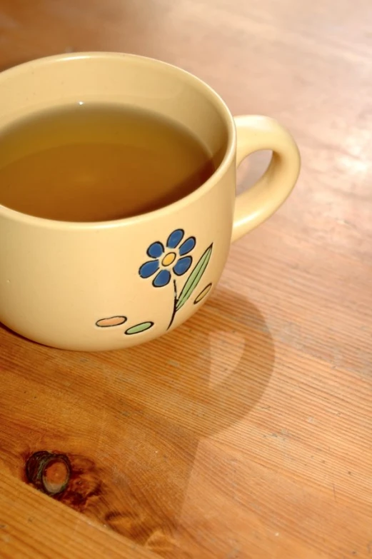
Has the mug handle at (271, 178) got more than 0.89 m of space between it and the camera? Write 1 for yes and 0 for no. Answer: 0
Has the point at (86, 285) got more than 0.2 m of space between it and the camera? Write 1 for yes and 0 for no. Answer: 1
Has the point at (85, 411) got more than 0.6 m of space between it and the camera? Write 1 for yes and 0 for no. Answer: 0
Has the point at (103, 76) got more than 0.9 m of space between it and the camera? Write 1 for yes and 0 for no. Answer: 0
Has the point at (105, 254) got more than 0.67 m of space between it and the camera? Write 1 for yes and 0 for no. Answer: 0
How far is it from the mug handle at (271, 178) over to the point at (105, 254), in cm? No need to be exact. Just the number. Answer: 9
